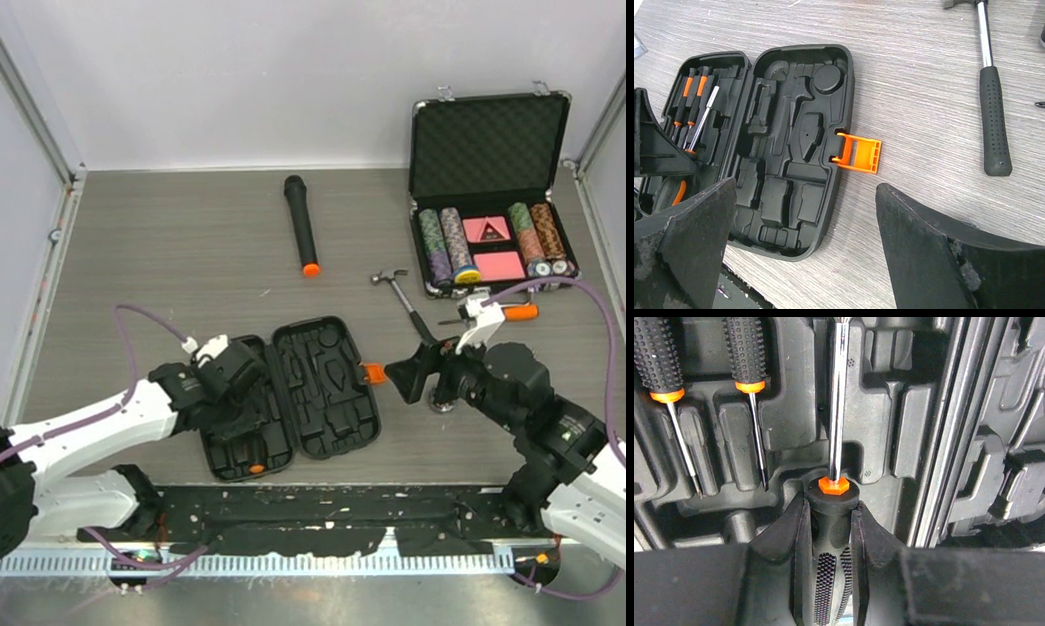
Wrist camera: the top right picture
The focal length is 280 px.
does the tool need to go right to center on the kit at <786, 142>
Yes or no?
no
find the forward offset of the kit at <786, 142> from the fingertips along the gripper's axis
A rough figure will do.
15cm from the fingertips.
